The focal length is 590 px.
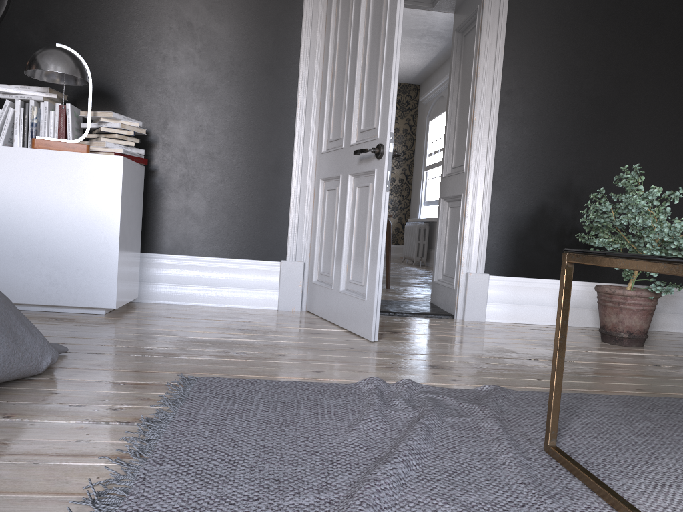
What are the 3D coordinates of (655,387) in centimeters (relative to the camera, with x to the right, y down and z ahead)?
(134, 51, 253)

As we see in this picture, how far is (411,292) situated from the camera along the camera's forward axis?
5.91m

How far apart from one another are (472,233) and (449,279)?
0.53 meters

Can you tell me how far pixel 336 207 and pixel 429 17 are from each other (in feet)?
21.5

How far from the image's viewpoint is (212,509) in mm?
1159

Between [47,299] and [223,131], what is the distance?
1514mm

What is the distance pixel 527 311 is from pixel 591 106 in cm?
152

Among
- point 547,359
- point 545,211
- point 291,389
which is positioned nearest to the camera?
point 291,389

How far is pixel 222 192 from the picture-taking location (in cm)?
393

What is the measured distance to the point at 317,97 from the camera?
395 cm

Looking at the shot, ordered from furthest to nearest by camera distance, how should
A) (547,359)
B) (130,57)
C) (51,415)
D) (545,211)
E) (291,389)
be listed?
(545,211) → (130,57) → (547,359) → (291,389) → (51,415)

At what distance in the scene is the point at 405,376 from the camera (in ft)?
7.85

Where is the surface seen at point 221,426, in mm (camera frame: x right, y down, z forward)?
(-331, 438, 1635)

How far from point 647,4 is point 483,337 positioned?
8.95 ft

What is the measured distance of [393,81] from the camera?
2.98 meters

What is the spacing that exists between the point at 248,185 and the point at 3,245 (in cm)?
149

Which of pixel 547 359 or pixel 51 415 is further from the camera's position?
pixel 547 359

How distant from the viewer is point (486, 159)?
411 centimetres

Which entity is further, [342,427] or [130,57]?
[130,57]

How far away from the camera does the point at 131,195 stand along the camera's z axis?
3450 mm

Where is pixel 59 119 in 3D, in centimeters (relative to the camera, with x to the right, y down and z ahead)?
(-164, -87, 345)

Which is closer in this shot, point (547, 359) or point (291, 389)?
point (291, 389)

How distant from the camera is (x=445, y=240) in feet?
15.5
